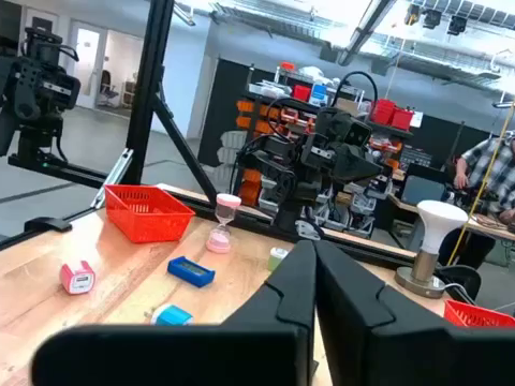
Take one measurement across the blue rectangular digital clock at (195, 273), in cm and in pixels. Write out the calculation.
Physical size: about 6.7 cm
Endpoints: (170, 262), (211, 281)
Apparent size = sqrt((211 - 170)^2 + (281 - 262)^2) = 45 px
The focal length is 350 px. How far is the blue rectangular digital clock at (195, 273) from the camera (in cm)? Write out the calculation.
Distance from the camera = focal length * physical size / apparent size = 350 * 6.7 / 45 = 52.1 cm
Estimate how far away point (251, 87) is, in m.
2.40
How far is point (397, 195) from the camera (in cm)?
237.6
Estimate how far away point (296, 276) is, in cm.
7.8
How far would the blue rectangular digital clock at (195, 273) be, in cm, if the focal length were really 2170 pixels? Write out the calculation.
Distance from the camera = focal length * physical size / apparent size = 2170 * 6.7 / 45 = 323.1 cm
